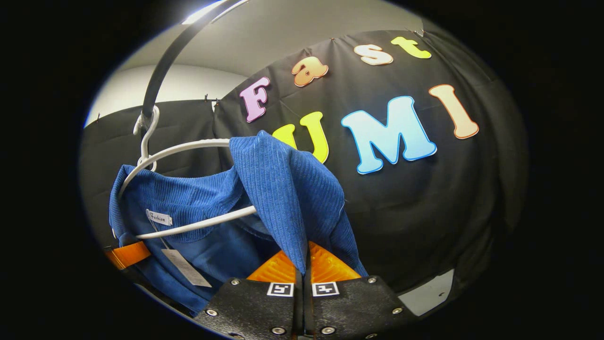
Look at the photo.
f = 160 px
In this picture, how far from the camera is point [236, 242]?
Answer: 14.1 cm.
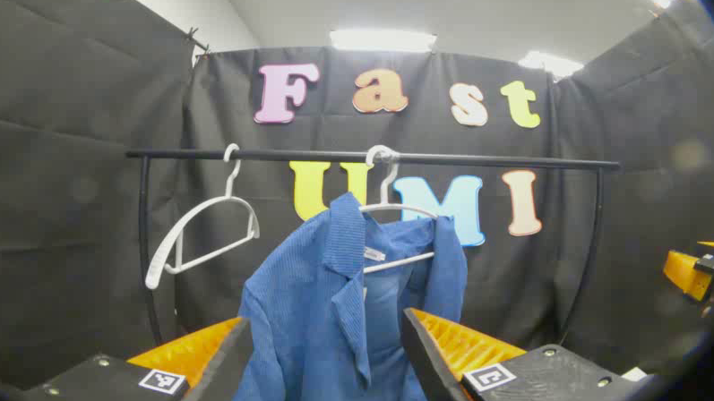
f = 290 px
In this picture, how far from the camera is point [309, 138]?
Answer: 112.8 cm.
